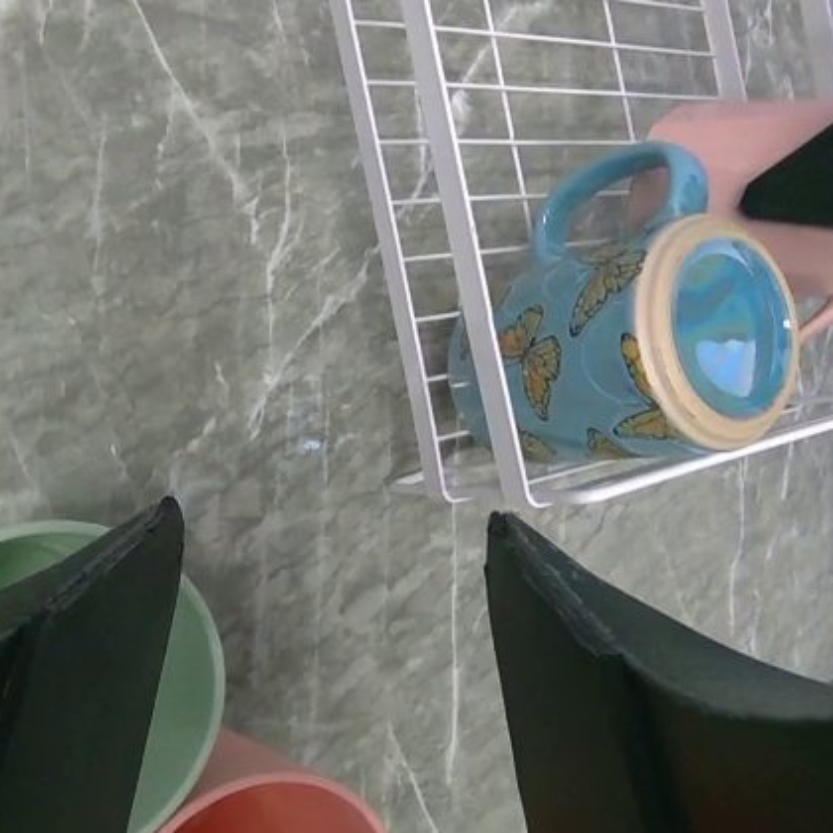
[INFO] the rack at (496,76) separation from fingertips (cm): 36
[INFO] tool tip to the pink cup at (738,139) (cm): 25
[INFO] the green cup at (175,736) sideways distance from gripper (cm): left 5
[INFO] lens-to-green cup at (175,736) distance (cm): 21
